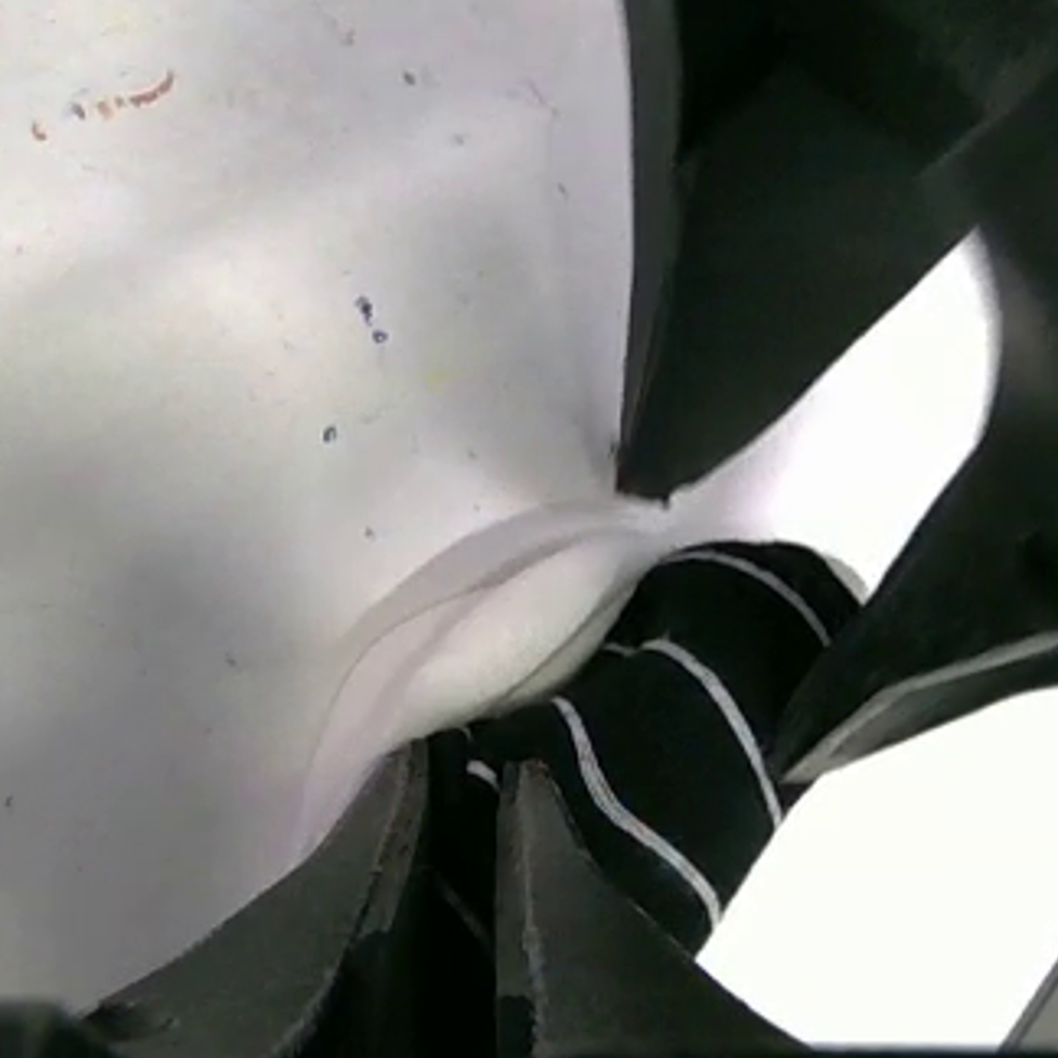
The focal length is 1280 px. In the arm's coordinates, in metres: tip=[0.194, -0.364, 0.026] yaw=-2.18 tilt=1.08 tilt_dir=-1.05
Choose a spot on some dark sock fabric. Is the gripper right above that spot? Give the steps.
Dark sock fabric: at (651, 739)
Where the gripper would land: (382, 774)
Error right in the image ≈ 0.018 m
Error up in the image ≈ 0.005 m
Image right, in the arm's axes = (cos(yaw), sin(yaw)) = (cos(-2.18), sin(-2.18)) = (-0.572, -0.820)
Image up, in the arm's axes = (-sin(yaw), cos(yaw)) = (0.820, -0.572)
Move = error right × image right + error up × image up = 0.018 × (-0.572, -0.820) + 0.005 × (0.820, -0.572) = (-0.006, -0.018) m
Goal = tip + move = (0.194, -0.364) + (-0.006, -0.018) = (0.188, -0.382) m
Distance to move = √((-0.006)² + (-0.018)²) = 0.019 m
Lined up (within 0.02 m)? 0.019 < 0.02, so yes
